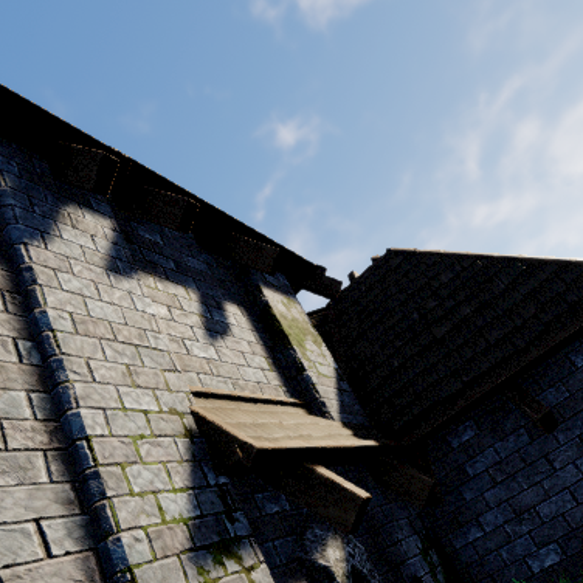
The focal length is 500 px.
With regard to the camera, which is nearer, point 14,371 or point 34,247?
point 14,371

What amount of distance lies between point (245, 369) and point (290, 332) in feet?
3.60

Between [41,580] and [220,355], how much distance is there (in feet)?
9.10

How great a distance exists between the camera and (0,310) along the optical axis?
3066mm

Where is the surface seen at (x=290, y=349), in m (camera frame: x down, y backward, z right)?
(0.69, -5.61, 0.01)

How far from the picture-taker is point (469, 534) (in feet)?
16.4

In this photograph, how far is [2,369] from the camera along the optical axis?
276cm

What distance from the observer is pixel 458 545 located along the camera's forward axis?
502 cm

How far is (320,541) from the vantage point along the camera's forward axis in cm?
364

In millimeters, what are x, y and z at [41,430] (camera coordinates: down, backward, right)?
(749, -2648, -1312)

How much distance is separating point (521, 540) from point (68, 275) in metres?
4.88

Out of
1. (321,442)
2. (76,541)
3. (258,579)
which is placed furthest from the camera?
(321,442)

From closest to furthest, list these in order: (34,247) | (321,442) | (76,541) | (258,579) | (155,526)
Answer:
(76,541), (155,526), (258,579), (34,247), (321,442)

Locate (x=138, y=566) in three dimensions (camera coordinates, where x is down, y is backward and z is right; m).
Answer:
(1.35, -2.32, -0.75)

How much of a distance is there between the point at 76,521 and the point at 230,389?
2.13 metres

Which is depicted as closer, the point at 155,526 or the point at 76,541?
the point at 76,541

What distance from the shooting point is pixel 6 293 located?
10.5 feet

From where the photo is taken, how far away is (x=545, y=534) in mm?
4587

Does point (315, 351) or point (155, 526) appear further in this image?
point (315, 351)

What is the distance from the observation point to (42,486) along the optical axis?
242 cm

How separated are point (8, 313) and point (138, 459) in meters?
1.17

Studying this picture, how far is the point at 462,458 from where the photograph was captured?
5258mm

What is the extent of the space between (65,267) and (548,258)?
15.4ft
